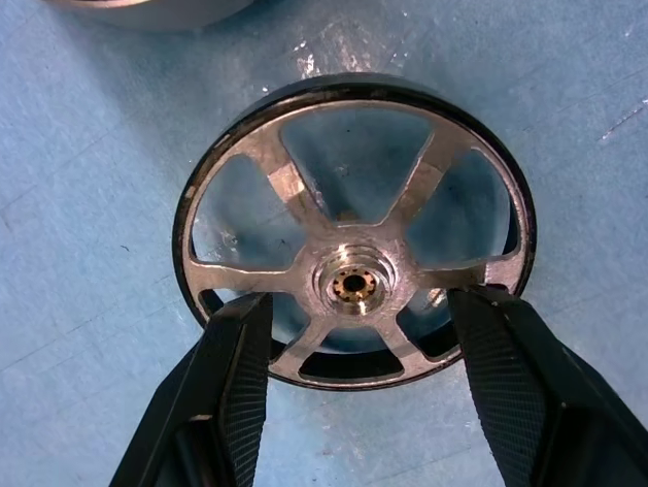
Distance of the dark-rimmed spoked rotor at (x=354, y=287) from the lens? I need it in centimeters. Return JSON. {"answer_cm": 9.9}
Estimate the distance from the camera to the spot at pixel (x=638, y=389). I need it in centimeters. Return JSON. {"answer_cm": 12.0}
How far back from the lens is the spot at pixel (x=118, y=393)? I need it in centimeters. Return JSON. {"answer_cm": 14.4}
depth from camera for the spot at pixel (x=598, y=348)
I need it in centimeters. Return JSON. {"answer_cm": 11.6}
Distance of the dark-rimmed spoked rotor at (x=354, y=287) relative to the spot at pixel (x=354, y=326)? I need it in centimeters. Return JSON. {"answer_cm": 1.2}
